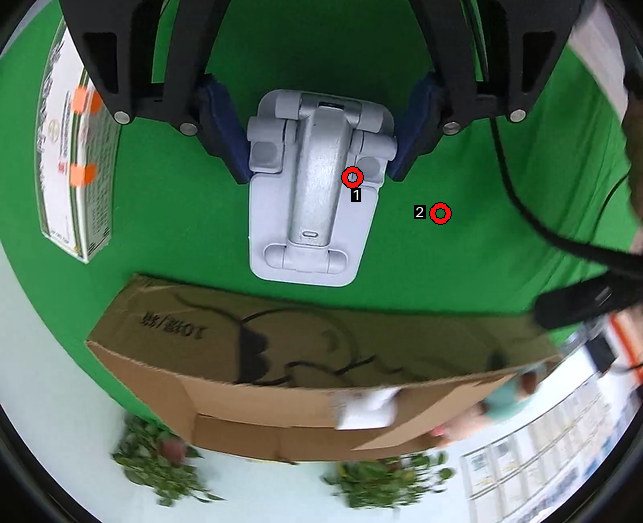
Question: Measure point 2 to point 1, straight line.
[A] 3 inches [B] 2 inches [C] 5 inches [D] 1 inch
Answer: A

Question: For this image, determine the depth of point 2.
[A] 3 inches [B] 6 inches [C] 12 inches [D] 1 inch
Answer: B

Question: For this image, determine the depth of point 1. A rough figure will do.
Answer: 4 inches.

